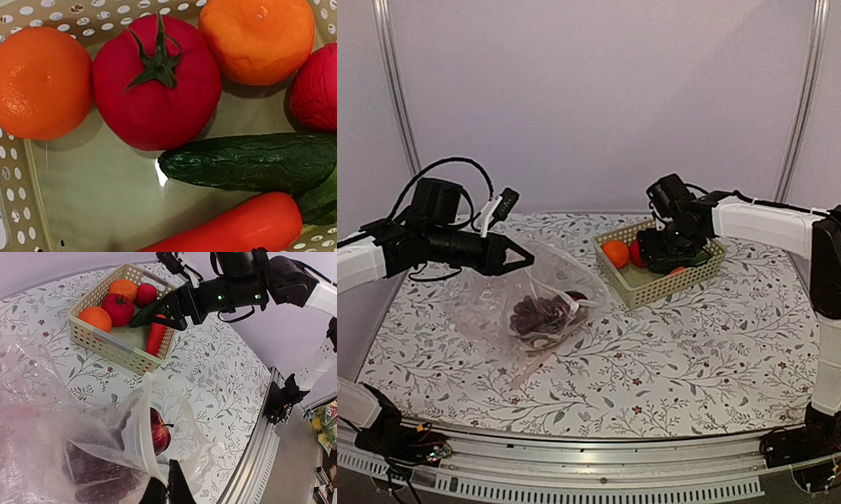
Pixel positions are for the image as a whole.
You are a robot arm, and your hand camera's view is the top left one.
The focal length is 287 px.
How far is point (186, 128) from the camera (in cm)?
15.4
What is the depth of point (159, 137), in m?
0.156
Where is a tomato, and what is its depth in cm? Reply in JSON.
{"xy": [156, 84], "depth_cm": 15.0}
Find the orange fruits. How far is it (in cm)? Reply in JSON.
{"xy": [37, 82], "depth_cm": 15.0}
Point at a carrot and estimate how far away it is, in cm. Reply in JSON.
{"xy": [191, 249], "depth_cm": 16.2}
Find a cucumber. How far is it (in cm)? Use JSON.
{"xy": [250, 162], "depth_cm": 16.4}
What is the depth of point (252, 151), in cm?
16.4
